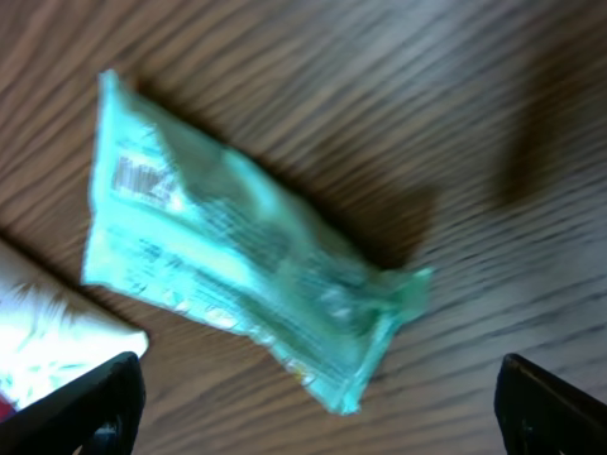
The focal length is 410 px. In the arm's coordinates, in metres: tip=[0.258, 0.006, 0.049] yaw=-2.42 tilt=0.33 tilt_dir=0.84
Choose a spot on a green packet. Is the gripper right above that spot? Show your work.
Green packet: at (213, 245)
Going straight down, the gripper lands at: (345, 310)
Gap right in the picture ≈ -0.045 m
Gap up in the picture ≈ 0.009 m
Picture right, in the arm's axes = (cos(yaw), sin(yaw)) = (cos(-2.42), sin(-2.42)) = (-0.751, -0.661)
Picture up, in the arm's axes = (-sin(yaw), cos(yaw)) = (0.661, -0.751)
Move = gap right * picture right + gap up * picture up = -0.045 * (-0.751, -0.661) + 0.009 * (0.661, -0.751) = (0.040, 0.023) m
Target = tip + move = (0.258, 0.006) + (0.040, 0.023) = (0.298, 0.029) m
Distance to move = sqrt(0.040^2 + 0.023^2) = 0.046 m
Lined up (within 0.02 m)? 0.046 >= 0.02, so no
